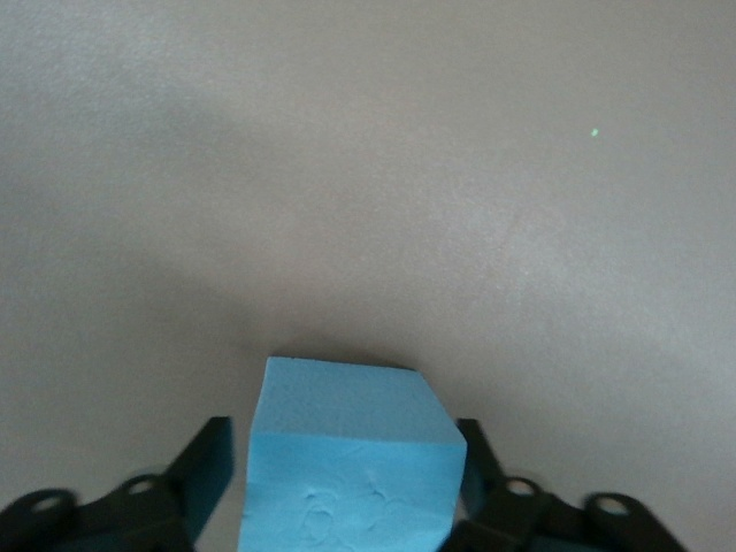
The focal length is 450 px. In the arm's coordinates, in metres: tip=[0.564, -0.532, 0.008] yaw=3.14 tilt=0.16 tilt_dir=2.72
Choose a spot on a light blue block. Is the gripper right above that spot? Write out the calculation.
Light blue block: pixel (351, 460)
Going straight down, the gripper lands at: (343, 449)
Gap right in the image ≈ -0.001 m
Gap up in the image ≈ 0.022 m, after correcting for the viewing angle (in raw pixels, the point is below the landing spot)
Image right, in the arm's axes = (cos(yaw), sin(yaw)) = (cos(3.14), sin(3.14)) = (-1.000, 0.002)
Image up, in the arm's axes = (-sin(yaw), cos(yaw)) = (-0.002, -1.000)
Move = gap right × image right + gap up × image up = -0.001 × (-1.000, 0.002) + 0.022 × (-0.002, -1.000) = (0.001, -0.022) m
New position = tip + move = (0.564, -0.532) + (0.001, -0.022) = (0.565, -0.554) m
Distance to move = √(0.001² + (-0.022)²) = 0.022 m
Lined up (within 0.02 m)? 0.022 ≥ 0.02, so no
